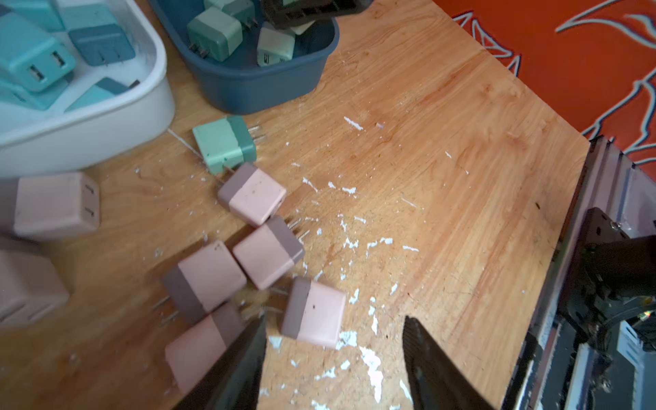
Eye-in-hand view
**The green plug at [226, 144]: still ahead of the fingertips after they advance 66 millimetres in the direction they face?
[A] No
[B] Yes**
[B] Yes

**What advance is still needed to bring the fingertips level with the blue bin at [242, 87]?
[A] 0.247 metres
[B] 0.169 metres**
[B] 0.169 metres

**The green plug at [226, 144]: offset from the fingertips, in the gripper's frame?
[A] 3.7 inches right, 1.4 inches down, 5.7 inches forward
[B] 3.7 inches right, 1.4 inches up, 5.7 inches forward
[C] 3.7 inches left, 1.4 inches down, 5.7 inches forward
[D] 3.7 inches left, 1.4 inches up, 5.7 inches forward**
[D] 3.7 inches left, 1.4 inches up, 5.7 inches forward

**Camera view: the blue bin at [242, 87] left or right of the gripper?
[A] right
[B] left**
[B] left

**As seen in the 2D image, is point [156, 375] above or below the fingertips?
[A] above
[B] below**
[B] below

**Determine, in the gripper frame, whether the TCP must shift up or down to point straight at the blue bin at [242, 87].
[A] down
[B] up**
[B] up

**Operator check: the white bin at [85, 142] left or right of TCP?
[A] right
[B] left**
[B] left

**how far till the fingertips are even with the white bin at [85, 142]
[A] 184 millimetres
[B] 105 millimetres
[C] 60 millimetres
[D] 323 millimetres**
[B] 105 millimetres

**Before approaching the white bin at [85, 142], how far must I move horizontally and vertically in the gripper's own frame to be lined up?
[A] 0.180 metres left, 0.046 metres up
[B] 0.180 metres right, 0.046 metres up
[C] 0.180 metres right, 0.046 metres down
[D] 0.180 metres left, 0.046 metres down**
[A] 0.180 metres left, 0.046 metres up

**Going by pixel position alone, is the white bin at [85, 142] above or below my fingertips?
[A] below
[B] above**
[B] above

